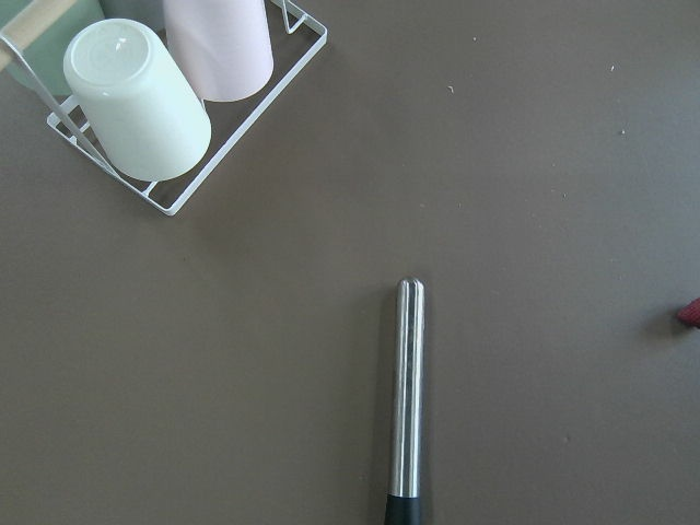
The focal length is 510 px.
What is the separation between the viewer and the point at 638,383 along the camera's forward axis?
17.74 inches

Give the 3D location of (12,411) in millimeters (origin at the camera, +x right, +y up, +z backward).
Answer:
(-260, -113, -390)

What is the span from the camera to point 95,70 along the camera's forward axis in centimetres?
28.4

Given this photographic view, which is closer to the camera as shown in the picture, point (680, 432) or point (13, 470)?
point (13, 470)

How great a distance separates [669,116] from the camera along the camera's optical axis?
515mm

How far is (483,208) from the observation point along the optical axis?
1.544 ft

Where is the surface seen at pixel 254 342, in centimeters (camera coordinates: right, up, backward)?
(-8.0, -6.4, -42.1)

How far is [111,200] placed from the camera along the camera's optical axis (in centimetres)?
43.3

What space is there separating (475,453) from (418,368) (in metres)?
0.09

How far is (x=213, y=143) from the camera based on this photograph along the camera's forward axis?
0.45 meters

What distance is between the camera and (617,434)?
1.439 feet

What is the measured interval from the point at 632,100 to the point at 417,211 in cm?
26.0

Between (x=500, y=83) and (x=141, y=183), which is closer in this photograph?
(x=141, y=183)

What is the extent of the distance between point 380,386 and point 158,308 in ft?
0.64

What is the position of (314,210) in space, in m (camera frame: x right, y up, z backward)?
(-0.032, 0.049, -0.452)

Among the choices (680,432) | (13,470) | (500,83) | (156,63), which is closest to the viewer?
(156,63)

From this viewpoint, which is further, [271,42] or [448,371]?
[271,42]

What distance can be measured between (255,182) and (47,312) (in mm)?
199

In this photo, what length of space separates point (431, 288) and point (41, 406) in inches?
12.93

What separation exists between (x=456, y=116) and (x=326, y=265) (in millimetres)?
194

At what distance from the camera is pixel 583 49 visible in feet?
1.71

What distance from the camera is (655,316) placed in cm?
46.7

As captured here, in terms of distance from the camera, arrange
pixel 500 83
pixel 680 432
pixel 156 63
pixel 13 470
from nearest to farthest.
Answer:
pixel 156 63 → pixel 13 470 → pixel 680 432 → pixel 500 83
